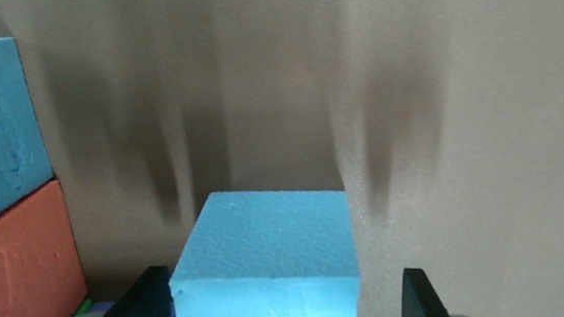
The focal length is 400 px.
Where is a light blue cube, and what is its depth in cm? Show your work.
Pixel: (269, 286)
Endpoints: (170, 287), (358, 287)
Span in the image = 358 - 170 = 188 px
Real span ≈ 5.5 cm
Depth = focal length · real span / span in the image = 400 · 5.5 / 188 = 11.7 cm
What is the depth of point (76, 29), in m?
0.151
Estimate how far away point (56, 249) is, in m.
0.168
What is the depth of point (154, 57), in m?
0.154
